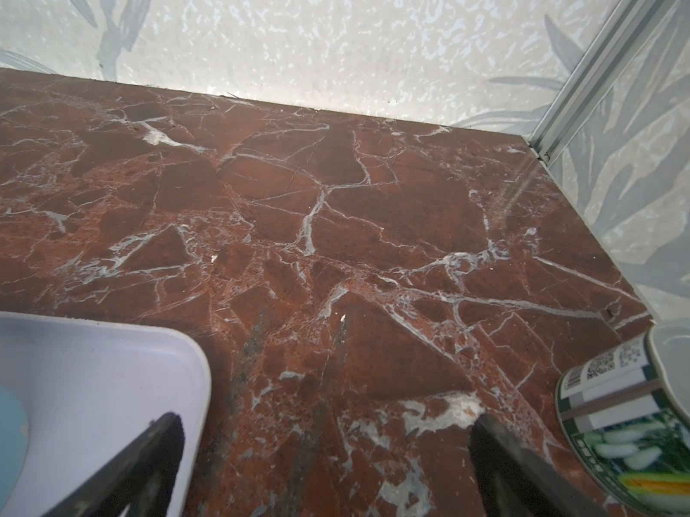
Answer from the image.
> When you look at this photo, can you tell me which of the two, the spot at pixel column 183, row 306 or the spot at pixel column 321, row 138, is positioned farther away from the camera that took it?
The spot at pixel column 321, row 138
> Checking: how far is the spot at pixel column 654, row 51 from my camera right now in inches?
Approximately 13.3 inches
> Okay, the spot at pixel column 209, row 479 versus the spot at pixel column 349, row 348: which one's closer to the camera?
The spot at pixel column 209, row 479
